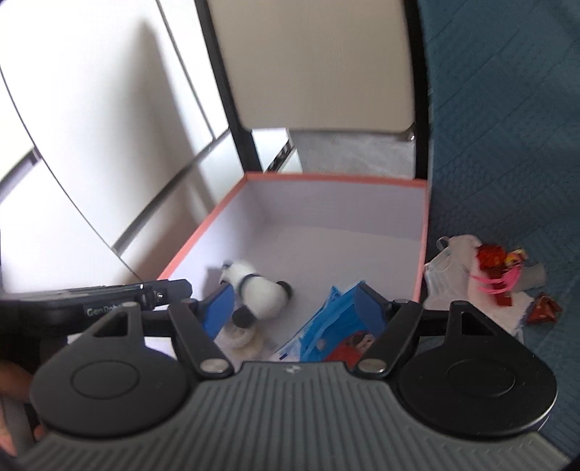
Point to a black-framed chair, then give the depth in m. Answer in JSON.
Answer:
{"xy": [315, 65], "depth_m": 0.328}

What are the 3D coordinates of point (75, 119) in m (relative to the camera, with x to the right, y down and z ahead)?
(-0.360, -0.175, 0.312)

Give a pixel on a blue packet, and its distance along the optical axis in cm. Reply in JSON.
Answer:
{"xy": [334, 326], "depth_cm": 30.2}

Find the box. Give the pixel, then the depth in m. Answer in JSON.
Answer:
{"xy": [334, 178], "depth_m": 0.408}

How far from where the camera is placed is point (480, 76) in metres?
0.215

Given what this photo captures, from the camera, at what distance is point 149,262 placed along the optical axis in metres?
0.494

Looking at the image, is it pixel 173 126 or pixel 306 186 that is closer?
pixel 306 186

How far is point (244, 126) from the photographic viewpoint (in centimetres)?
46.5

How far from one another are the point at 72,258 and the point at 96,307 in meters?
0.325

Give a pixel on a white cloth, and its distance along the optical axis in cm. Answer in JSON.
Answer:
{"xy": [457, 275], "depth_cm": 33.4}

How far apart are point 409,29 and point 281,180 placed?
0.307 meters

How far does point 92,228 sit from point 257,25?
428 millimetres

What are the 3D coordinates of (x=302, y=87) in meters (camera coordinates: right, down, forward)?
(0.012, -0.204, 0.363)

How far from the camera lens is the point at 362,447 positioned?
3.4 centimetres

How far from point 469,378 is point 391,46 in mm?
340

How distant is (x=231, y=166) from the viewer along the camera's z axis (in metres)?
0.701

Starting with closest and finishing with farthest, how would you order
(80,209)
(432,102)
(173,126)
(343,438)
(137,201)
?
(343,438)
(432,102)
(80,209)
(137,201)
(173,126)

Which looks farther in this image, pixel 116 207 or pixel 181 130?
pixel 181 130

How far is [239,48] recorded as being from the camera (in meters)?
0.362

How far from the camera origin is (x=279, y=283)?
403 millimetres

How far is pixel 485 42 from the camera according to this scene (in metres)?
0.187
